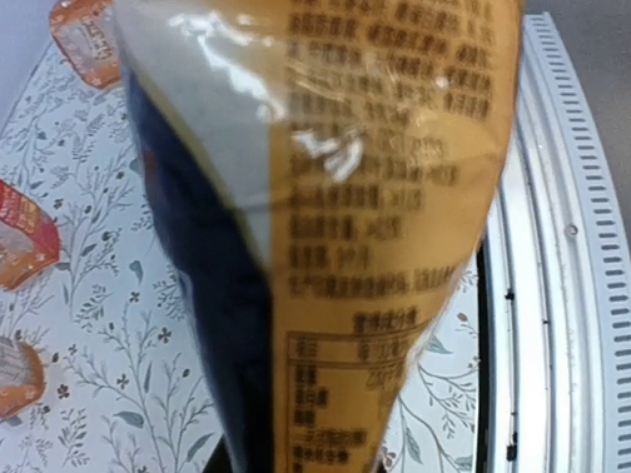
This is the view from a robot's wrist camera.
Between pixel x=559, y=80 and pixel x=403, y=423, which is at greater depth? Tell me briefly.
Pixel x=559, y=80 sits farther back.
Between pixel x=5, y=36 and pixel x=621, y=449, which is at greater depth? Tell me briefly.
Pixel x=5, y=36 sits farther back.
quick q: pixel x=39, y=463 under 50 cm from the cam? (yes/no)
Yes
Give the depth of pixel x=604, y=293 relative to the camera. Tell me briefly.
29.0 cm from the camera.
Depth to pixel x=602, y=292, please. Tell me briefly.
It's 29.1 cm away.
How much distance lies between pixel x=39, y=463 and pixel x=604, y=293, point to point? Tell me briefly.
They're about 54.6 cm apart.
